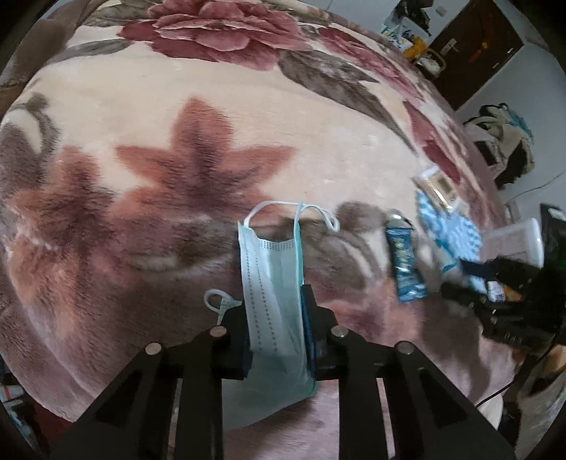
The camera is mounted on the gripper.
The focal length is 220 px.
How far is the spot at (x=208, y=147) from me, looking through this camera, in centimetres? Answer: The camera is 17 cm from the spot at (x=208, y=147).
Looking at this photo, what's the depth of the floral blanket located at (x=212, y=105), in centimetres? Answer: Looks like 19 cm.
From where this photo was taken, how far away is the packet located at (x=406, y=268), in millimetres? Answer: 193 mm from the camera.
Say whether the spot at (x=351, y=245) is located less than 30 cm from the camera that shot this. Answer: yes
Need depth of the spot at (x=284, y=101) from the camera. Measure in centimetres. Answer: 22 cm, roughly.
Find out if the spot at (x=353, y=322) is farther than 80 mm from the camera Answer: yes
